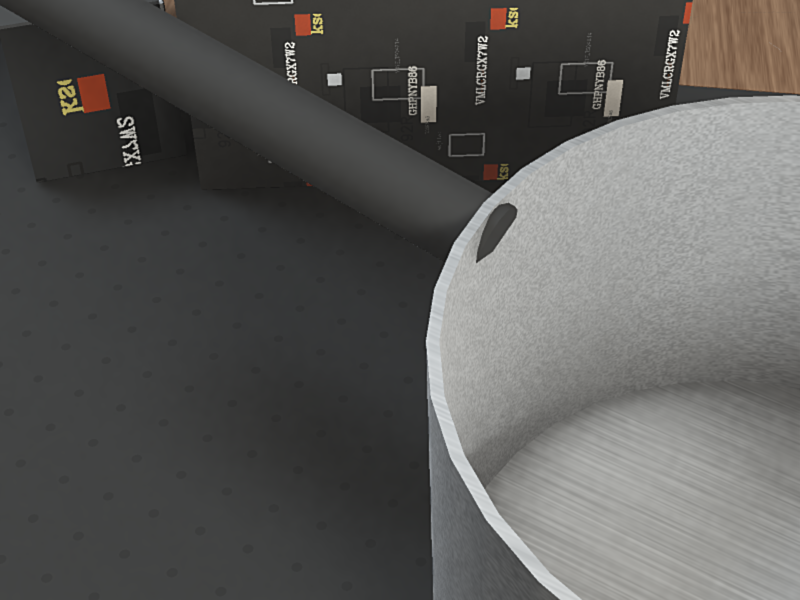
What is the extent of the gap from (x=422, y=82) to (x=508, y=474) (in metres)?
0.159

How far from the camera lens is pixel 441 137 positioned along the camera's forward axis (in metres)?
0.511

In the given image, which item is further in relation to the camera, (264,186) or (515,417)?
(264,186)

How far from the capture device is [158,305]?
47.7 cm

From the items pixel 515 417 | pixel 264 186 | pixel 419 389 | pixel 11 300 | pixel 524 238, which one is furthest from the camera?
pixel 264 186

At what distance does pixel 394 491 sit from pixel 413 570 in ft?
0.099

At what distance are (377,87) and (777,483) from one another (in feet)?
0.668

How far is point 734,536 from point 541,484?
6.0 cm

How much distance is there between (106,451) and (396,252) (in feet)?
0.441

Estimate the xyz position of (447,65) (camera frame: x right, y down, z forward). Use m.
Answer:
(0.018, -0.087, 0.488)

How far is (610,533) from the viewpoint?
0.398 m

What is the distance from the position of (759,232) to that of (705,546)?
96mm

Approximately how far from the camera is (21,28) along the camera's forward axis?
0.480 metres

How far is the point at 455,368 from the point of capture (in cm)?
34.1

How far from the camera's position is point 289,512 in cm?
40.9

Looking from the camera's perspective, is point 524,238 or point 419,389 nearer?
point 524,238

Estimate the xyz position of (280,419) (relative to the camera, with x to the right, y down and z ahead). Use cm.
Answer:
(-4.0, 4.0, 43.7)

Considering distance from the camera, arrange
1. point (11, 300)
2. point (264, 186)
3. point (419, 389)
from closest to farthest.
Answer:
point (419, 389), point (11, 300), point (264, 186)

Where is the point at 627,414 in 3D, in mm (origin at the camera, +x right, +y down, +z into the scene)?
(74, 37, 432)

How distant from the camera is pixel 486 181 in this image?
20.75 inches

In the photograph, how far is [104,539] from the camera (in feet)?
1.320

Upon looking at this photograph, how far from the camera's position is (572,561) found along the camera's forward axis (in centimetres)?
39.0

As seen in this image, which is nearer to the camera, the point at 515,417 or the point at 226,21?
the point at 515,417
